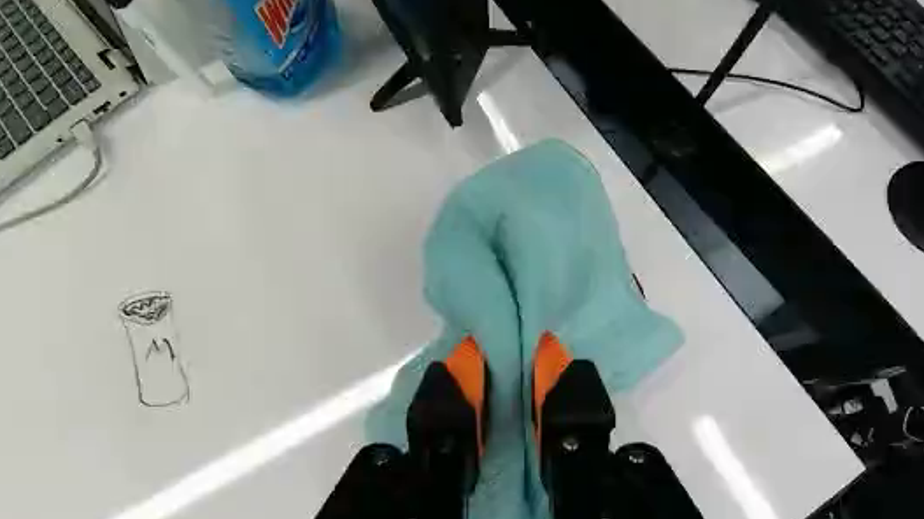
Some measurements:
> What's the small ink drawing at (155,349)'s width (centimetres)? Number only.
3.3
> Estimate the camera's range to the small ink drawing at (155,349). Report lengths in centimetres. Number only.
29.9
